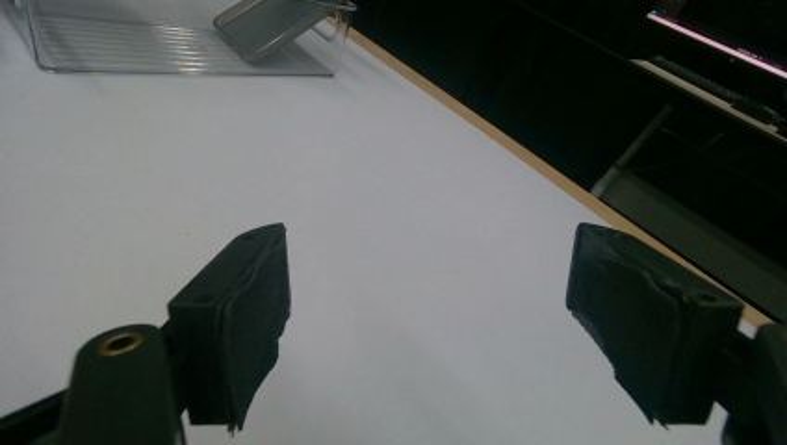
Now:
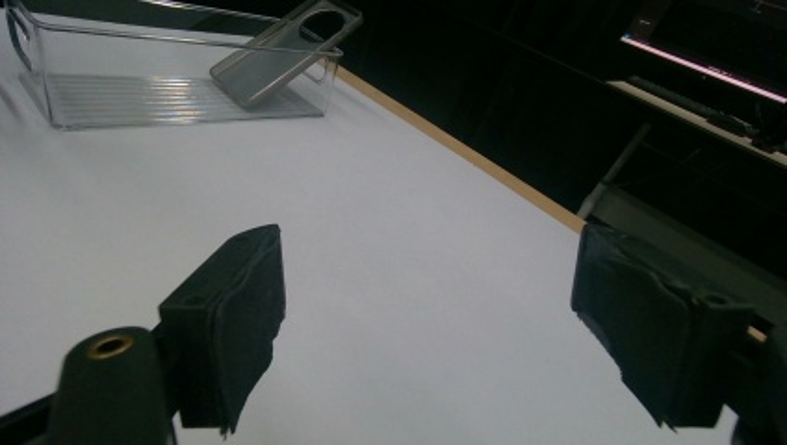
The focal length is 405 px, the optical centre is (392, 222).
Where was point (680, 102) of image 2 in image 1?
[704, 86]
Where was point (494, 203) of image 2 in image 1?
[509, 177]
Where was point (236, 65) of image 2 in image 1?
[241, 17]
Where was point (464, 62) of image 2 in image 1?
[481, 33]
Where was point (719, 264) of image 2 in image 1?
[727, 255]
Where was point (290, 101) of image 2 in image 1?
[298, 58]
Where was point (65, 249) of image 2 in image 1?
[47, 200]
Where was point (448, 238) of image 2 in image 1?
[460, 211]
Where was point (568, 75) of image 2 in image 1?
[590, 50]
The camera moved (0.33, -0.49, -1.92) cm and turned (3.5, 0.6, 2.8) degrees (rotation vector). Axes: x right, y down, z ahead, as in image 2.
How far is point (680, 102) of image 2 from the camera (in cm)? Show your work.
In image 1: (704, 86)
Lens distortion: small
With the camera's turn undone = (704, 86) rotated by (-3.5, -0.6, -2.8) degrees = (685, 99)
Disparity in x = 685 - 680 = 5 px, too small to triangulate
Depth ≈ 126.2 cm
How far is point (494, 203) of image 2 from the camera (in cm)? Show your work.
In image 1: (509, 177)
Lens distortion: small
With the camera's turn undone = (509, 177) rotated by (-3.5, -0.6, -2.8) degrees = (502, 196)
Disparity in x = 502 - 494 = 8 px, too small to triangulate
Depth ≈ 42.5 cm
